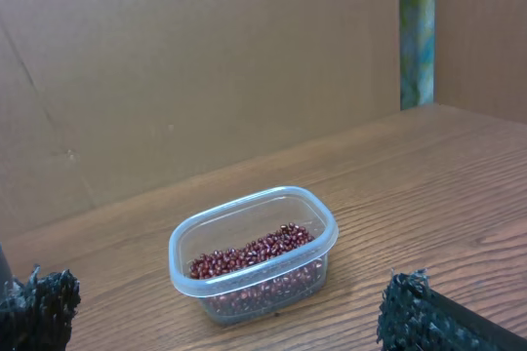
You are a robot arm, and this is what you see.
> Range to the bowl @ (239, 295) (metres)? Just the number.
0.280
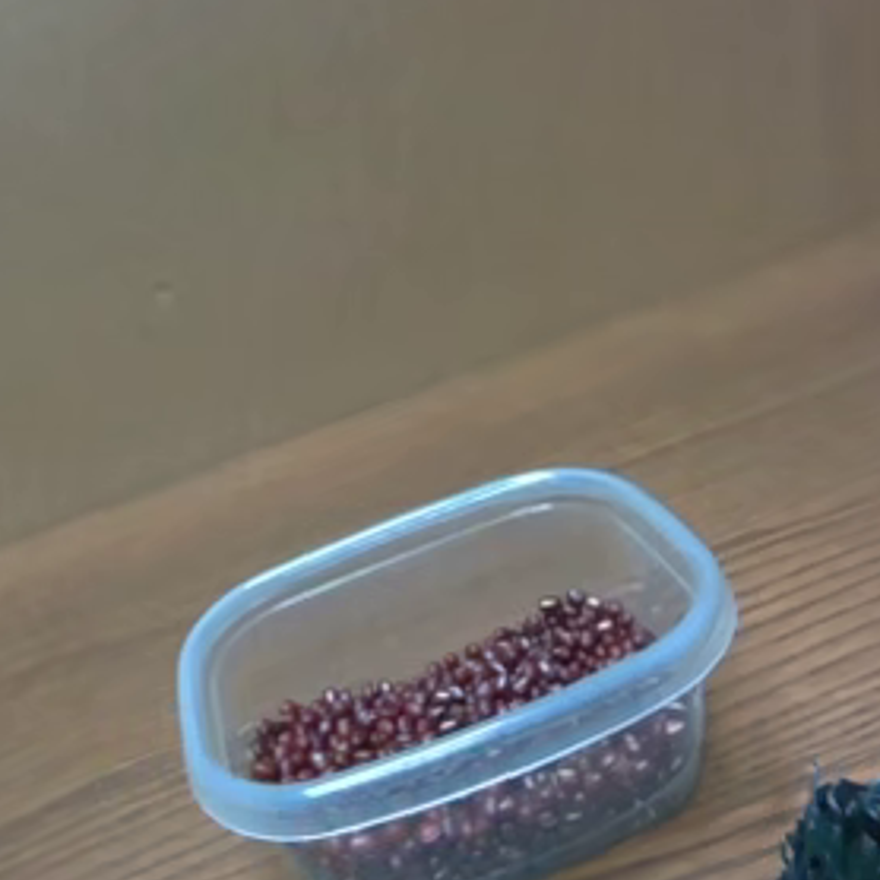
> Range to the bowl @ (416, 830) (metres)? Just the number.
0.279
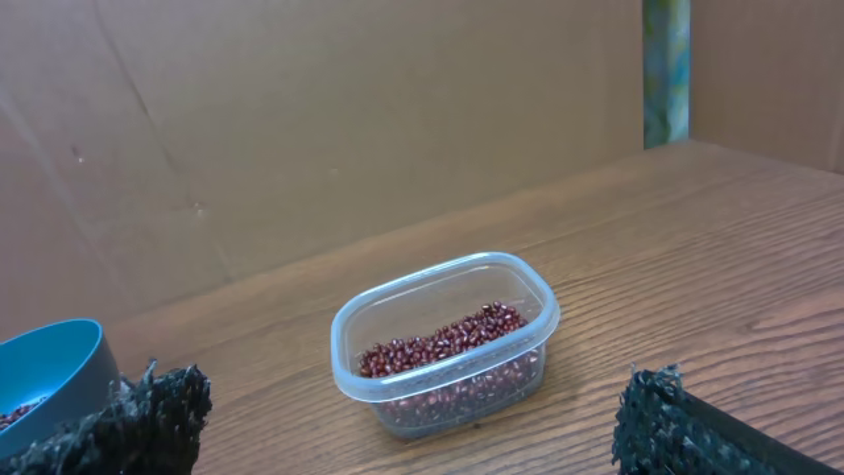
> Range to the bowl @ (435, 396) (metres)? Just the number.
0.275
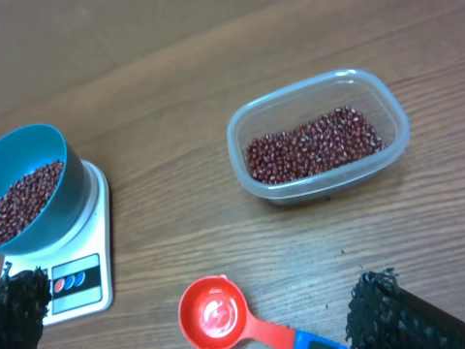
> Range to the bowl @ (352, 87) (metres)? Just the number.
0.326
